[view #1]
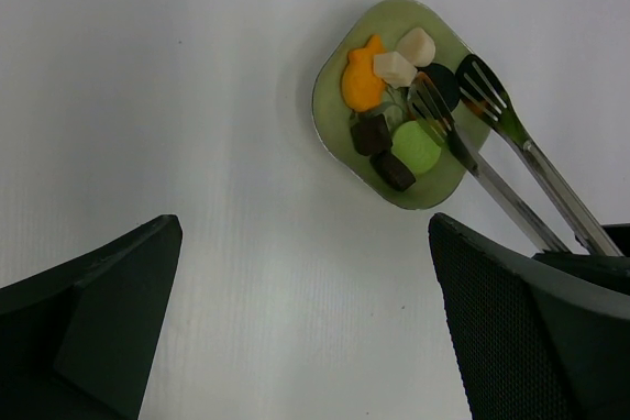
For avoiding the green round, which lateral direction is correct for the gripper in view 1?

left

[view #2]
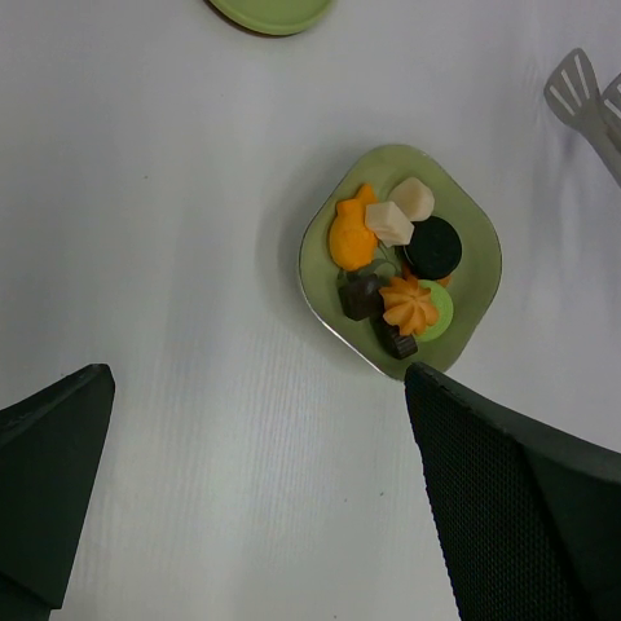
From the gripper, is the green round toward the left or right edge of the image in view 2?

right

